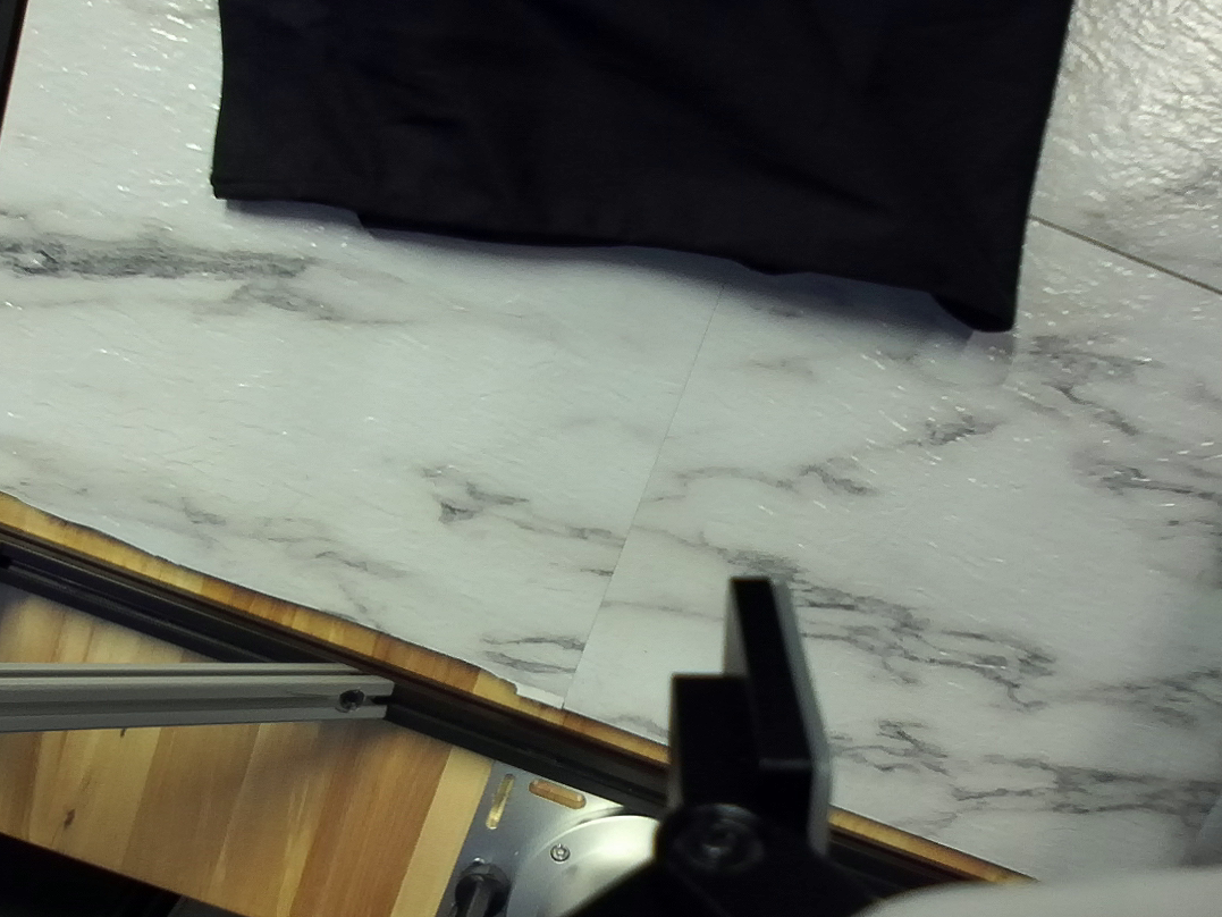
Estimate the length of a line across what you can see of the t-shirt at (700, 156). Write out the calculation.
Physical span ≈ 34.0 cm
Edges: (215, 156), (1038, 156)
Apparent span = 1038 − 215 = 823 px
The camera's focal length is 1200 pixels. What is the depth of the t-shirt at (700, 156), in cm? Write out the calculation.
Depth = focal length × physical span / apparent span = 1200 × 34.0 / 823 = 49.6 cm
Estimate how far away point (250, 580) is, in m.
0.557
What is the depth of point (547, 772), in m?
0.568
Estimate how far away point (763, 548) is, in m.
0.543
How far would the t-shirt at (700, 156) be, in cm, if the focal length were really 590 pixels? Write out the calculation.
Depth = focal length × physical span / apparent span = 590 × 34.0 / 823 = 24.4 cm
